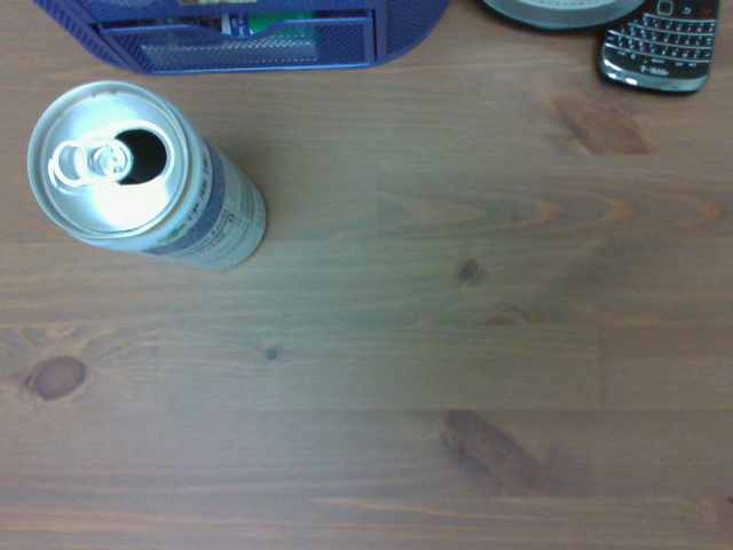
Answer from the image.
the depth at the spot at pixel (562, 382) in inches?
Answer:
14.2 in
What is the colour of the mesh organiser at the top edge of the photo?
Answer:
The mesh organiser is blue.
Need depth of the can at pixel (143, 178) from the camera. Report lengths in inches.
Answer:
9.0 in
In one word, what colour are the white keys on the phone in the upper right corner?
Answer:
Black
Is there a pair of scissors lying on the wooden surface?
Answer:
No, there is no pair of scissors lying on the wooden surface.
